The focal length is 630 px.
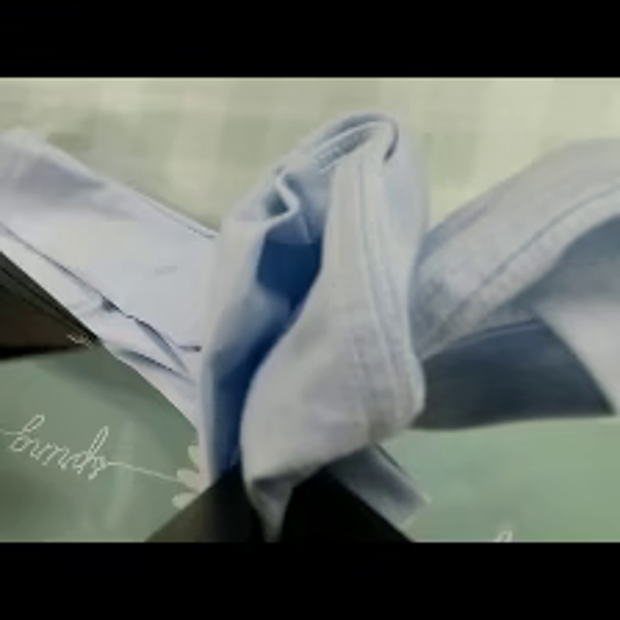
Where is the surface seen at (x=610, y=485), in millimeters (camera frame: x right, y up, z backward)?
(214, -88, -399)

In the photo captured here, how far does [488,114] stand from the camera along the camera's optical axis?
438 millimetres

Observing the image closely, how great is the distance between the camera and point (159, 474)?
19.68 inches

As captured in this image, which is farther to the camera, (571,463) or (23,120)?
(23,120)

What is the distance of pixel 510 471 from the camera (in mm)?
418

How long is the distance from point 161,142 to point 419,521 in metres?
0.355

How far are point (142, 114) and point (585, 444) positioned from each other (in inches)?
16.43

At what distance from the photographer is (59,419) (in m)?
0.534

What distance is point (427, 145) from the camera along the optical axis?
0.450 metres

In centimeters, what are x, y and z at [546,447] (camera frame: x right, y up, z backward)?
(18.0, -6.6, -41.2)

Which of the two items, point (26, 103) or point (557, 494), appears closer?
point (557, 494)

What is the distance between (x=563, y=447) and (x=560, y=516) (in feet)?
0.144

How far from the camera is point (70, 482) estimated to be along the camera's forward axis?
0.525 meters

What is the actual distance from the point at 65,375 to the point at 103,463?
8.3 centimetres

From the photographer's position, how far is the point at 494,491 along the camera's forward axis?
0.421 meters

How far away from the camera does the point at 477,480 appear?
0.425 m

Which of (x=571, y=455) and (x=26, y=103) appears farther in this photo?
(x=26, y=103)

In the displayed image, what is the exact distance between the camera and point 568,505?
0.406m

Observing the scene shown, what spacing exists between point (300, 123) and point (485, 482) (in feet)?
0.963

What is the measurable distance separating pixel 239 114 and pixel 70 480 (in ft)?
1.072

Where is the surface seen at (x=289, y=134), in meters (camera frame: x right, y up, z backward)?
(0.016, 0.161, -0.485)
